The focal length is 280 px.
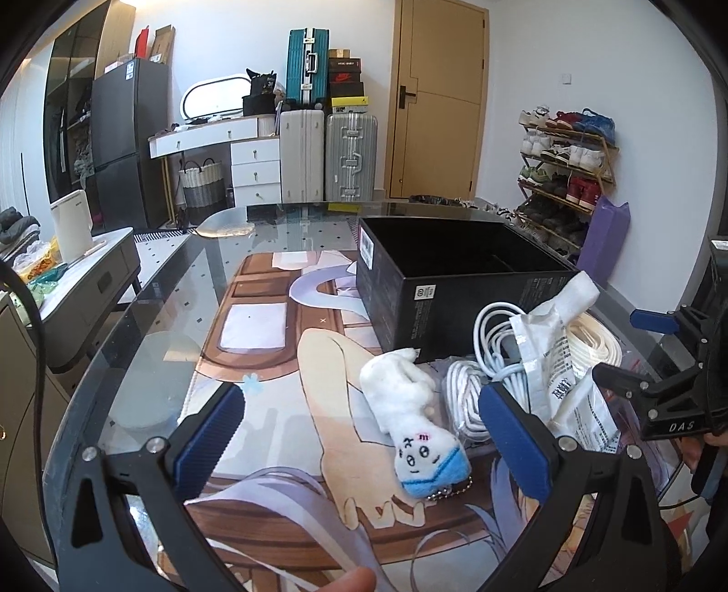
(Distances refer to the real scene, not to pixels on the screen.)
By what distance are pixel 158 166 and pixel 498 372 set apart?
2.42 metres

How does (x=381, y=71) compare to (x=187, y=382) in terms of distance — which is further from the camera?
(x=381, y=71)

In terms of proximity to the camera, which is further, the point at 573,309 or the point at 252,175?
the point at 252,175

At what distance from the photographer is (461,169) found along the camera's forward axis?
2354 millimetres

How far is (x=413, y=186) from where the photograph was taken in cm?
239.8

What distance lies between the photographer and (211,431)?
74mm

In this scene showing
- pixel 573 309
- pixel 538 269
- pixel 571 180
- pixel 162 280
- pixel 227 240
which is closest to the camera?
pixel 573 309

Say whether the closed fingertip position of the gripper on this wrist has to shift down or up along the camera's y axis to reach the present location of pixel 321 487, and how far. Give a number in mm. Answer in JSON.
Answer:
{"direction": "down", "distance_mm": 63}

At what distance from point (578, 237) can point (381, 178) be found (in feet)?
5.58

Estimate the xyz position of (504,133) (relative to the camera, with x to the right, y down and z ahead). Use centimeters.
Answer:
(124.0, -147.9, 188.3)

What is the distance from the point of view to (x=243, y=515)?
10.2 cm

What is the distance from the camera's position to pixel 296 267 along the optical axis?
1.050ft

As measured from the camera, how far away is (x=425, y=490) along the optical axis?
112 millimetres

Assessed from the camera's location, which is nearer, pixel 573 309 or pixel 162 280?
pixel 573 309

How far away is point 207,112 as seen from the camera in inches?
61.51

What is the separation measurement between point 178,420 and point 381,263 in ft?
0.59

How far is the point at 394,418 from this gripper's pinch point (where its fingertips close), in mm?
34

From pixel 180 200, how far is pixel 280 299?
2.24 m

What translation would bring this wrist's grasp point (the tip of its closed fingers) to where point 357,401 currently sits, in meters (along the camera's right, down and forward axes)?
(-0.003, 0.029, 0.043)

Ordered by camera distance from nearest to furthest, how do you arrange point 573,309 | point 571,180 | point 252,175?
point 573,309, point 571,180, point 252,175

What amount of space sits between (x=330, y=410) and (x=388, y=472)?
5.5 centimetres

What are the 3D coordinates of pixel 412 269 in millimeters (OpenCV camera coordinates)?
(52, -35, 293)

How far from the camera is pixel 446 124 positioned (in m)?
2.07

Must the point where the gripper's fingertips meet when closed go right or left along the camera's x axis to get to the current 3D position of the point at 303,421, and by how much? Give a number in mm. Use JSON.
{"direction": "left", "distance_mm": 36}

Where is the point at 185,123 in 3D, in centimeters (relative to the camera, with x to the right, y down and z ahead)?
(-140.4, -141.9, 153.5)

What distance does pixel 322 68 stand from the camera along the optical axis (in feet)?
4.46
